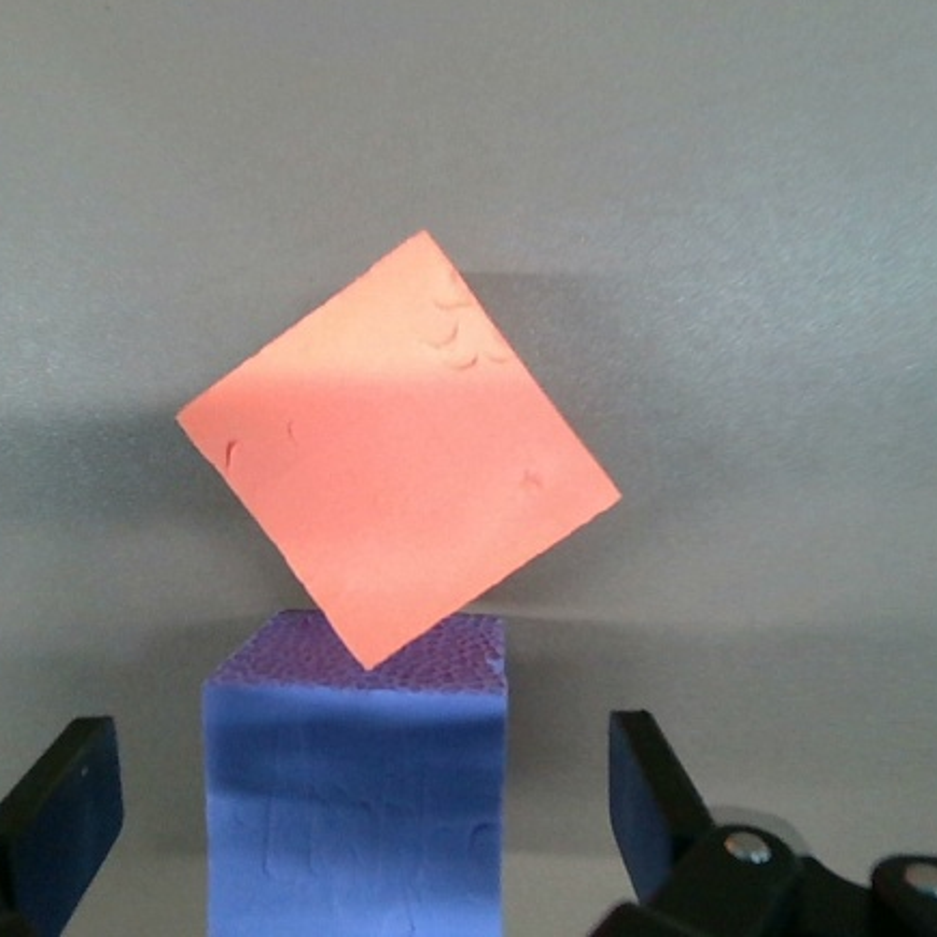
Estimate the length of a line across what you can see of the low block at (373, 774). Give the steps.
Real span ≈ 5.9 cm
Endpoints: (207, 774), (502, 774)
Span in pixels = 502 − 207 = 295 px
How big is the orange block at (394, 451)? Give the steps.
Real span ≈ 6.1 cm
Endpoints: (299, 322), (492, 584)
Span in pixels = √((492 − 299)² + (584 − 322)²) = 325 px
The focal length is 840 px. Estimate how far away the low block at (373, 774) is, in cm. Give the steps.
Depth = focal length × real span ÷ span in pixels = 840 × 5.9 ÷ 295 = 16.8 cm
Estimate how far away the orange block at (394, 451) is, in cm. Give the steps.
Depth = focal length × real span ÷ span in pixels = 840 × 6.1 ÷ 325 = 15.8 cm
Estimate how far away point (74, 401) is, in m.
0.222
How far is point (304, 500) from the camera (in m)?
0.159
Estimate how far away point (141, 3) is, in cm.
21.5
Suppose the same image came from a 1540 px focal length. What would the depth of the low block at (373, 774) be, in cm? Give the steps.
Depth = focal length × real span ÷ span in pixels = 1540 × 5.9 ÷ 295 = 30.8 cm
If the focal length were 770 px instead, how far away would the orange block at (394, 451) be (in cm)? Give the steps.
Depth = focal length × real span ÷ span in pixels = 770 × 6.1 ÷ 325 = 14.5 cm
